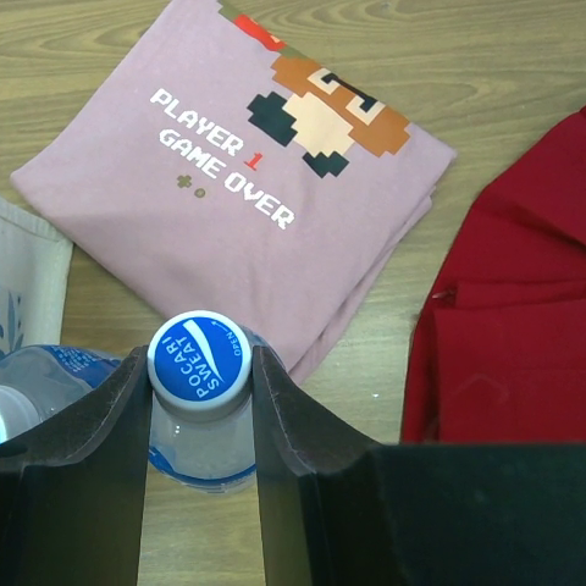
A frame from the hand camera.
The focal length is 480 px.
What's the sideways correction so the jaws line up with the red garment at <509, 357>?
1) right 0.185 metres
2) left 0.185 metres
1
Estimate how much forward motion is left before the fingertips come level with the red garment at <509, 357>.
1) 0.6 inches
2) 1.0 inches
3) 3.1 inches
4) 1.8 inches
3
